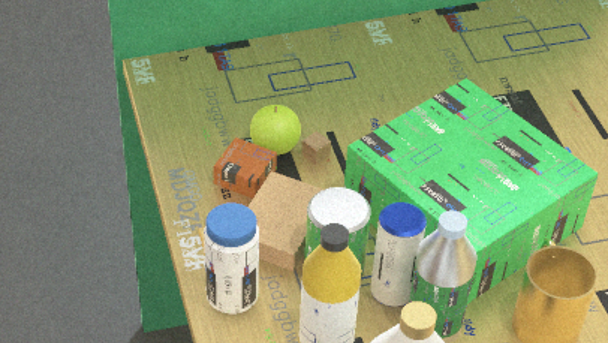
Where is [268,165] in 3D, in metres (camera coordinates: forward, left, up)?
(1.554, 0.046, 0.008)

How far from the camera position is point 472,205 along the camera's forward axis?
1.421 m

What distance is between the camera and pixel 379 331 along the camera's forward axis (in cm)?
140.8

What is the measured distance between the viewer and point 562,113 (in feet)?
5.527

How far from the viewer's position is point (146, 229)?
202.2 cm

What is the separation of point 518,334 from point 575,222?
18.6cm

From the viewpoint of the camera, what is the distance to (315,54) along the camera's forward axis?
69.19 inches

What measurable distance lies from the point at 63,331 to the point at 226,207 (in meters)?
0.974

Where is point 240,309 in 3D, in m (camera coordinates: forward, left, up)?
(1.407, 0.075, -0.164)

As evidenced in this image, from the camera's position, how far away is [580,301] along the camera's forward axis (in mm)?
1334

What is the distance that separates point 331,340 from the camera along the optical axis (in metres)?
1.335

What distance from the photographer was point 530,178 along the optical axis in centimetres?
145.5

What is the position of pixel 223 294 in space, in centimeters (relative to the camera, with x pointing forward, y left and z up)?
(138.6, 9.4, -14.4)

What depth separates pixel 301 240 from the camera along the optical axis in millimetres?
1461
